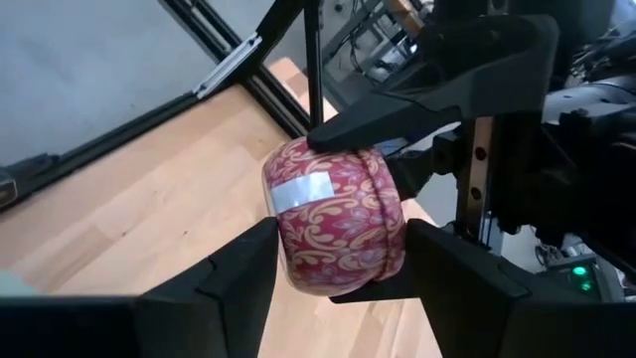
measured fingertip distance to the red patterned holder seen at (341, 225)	0.4 inches
